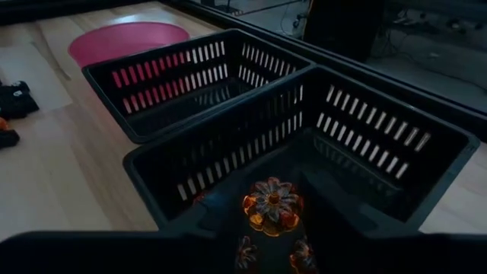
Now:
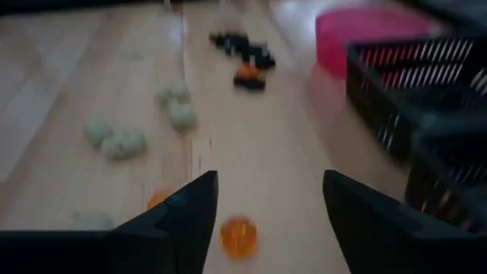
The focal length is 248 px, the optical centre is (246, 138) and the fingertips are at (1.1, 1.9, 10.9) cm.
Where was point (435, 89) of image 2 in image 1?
[213, 88]
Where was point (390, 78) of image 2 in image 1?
[168, 90]
